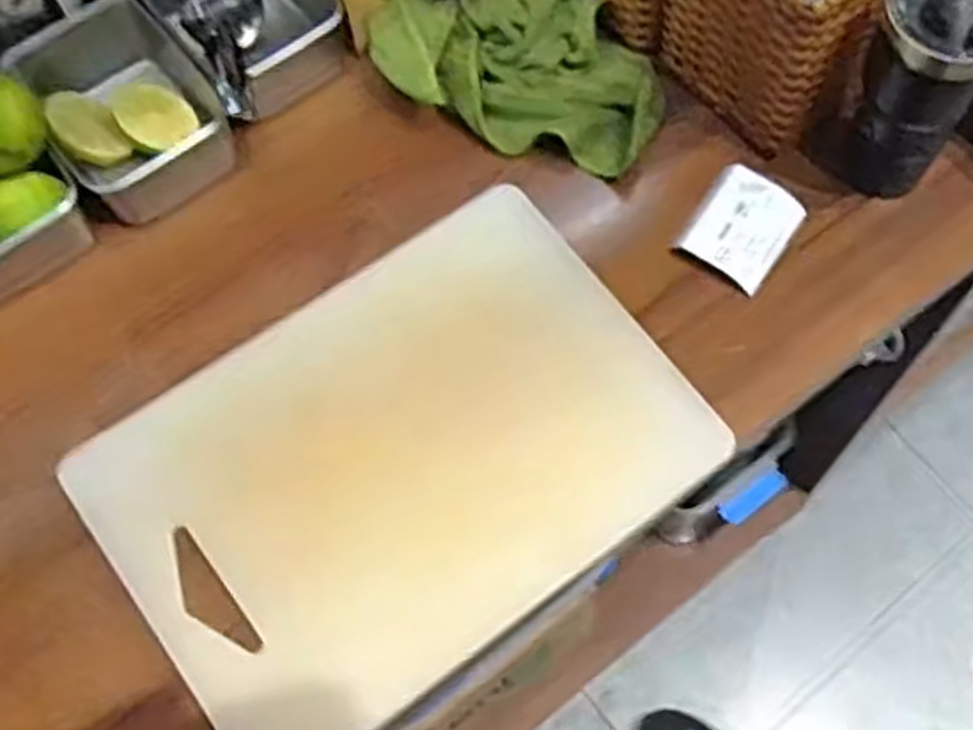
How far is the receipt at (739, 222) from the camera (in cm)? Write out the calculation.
Endpoints: (772, 179), (713, 270)
Actual size ~ 7.4 cm
Size in pixels = sqrt((772 - 713)**2 + (270 - 179)**2) = 108 px
Focal length ~ 1020 px
Depth = focal length * actual size / size in pixels = 1020 * 7.4 / 108 = 69.9 cm
